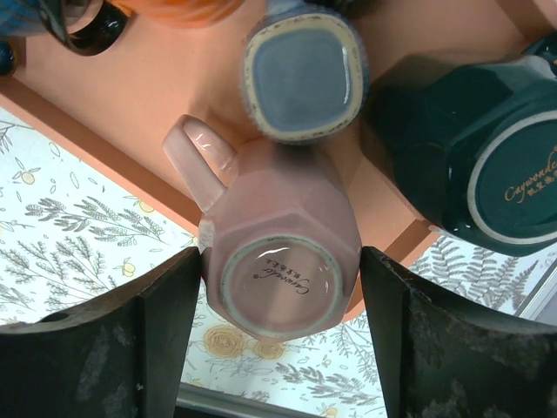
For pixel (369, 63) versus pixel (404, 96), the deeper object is pixel (369, 63).
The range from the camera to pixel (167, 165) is 23.0 centimeters.
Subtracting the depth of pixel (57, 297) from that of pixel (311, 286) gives -16.6 centimeters.
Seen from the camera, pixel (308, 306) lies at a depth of 12.9 centimeters.
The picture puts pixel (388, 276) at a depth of 10.7 centimeters.
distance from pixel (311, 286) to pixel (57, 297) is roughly 26.9 centimeters
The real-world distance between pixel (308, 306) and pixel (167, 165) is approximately 14.9 centimeters.
